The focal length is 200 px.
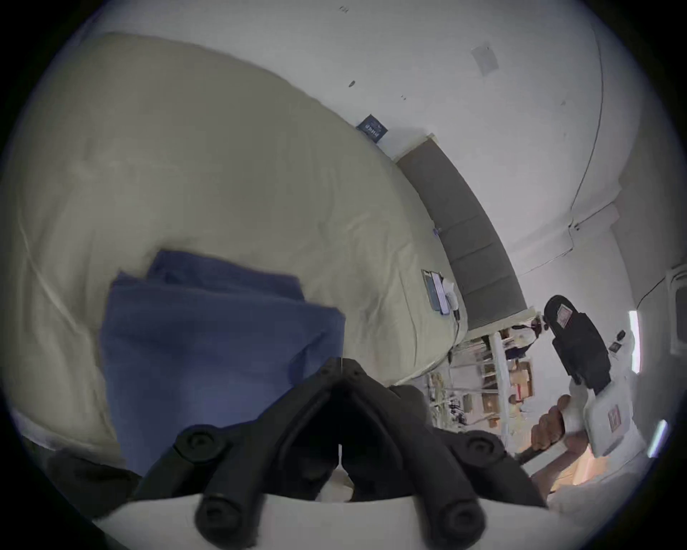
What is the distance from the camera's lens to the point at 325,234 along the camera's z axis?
33.4cm

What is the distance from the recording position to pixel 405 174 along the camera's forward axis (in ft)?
3.62

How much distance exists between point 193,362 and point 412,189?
1.14 meters

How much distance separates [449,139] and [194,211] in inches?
62.95

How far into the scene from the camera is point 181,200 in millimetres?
169

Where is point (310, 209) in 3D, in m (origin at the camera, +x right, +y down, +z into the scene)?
(-0.057, -0.113, 0.331)

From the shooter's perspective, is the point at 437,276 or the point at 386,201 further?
the point at 437,276

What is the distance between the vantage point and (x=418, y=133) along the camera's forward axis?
42.05 inches

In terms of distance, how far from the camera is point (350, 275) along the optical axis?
342 millimetres

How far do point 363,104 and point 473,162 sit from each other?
109.8cm

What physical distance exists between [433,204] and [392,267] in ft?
2.30

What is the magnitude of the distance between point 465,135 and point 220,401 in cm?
178.3

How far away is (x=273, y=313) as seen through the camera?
19.7 cm

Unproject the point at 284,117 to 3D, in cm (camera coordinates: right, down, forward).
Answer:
(-15.4, -40.6, 40.5)

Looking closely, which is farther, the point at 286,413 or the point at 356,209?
the point at 356,209

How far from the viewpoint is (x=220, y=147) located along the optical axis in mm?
230

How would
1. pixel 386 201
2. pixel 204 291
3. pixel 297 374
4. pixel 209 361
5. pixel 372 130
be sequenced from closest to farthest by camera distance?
1. pixel 209 361
2. pixel 204 291
3. pixel 297 374
4. pixel 386 201
5. pixel 372 130

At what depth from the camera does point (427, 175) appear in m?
1.01

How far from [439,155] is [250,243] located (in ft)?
3.96

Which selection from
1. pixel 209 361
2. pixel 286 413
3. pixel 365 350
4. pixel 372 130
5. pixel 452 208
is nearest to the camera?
pixel 286 413

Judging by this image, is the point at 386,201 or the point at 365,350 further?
the point at 386,201

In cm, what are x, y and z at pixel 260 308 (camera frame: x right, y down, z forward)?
(-8.3, 3.2, 18.9)

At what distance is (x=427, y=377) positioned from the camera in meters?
1.34
